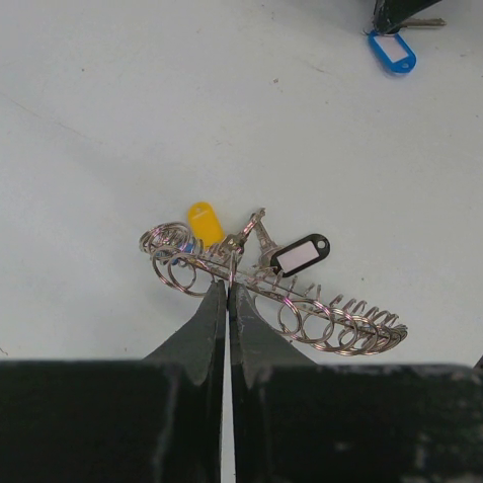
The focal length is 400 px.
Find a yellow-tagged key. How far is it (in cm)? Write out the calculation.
Position in the image: (203, 220)
Opposite edges: (192, 229), (217, 219)
Apparent size = sqrt((217 - 192)**2 + (229 - 219)**2) = 27 px
True size ~ 2.1 cm
Depth = focal length * true size / apparent size = 400 * 2.1 / 27 = 31.1 cm
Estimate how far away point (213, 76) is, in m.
0.341
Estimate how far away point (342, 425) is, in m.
0.032
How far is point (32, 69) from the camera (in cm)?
37.8
